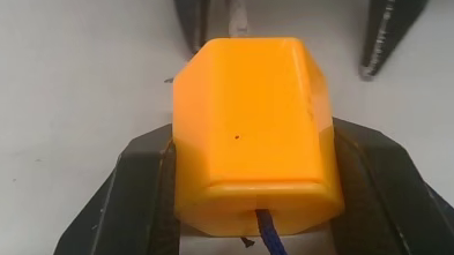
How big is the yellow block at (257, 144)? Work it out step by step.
Physical span ~ 3.2 cm
Edge pixels: (254, 38), (259, 207)
Span in the image = sqrt((259 - 254)**2 + (207 - 38)**2) = 169 px
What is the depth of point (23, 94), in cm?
11.4
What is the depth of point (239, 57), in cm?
8.6
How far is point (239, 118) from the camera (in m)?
0.080
